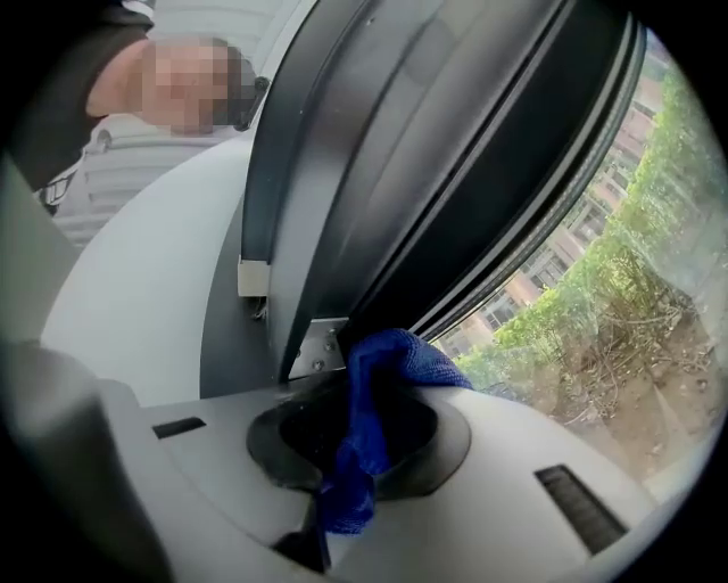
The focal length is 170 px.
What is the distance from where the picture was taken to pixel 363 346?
3.74 inches

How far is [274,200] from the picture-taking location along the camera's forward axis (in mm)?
79

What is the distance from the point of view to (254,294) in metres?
0.115

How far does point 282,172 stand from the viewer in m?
0.070

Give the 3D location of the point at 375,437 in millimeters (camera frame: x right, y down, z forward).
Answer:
(6, 94, 87)

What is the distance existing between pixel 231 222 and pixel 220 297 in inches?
5.09

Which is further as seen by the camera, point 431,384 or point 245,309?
point 245,309

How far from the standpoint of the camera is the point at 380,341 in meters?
0.094

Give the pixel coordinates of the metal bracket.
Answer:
(319, 349)

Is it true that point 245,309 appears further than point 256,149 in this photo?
Yes

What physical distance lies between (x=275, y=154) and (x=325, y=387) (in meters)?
0.117

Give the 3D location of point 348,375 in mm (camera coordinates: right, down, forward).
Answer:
(-10, 52, 95)

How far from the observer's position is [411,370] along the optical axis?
8.9cm

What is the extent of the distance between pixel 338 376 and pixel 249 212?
106 millimetres

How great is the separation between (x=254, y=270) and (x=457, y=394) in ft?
0.454

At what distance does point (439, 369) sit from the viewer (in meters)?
0.088

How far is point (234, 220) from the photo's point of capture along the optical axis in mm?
187

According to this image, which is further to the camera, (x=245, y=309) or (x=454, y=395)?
(x=245, y=309)
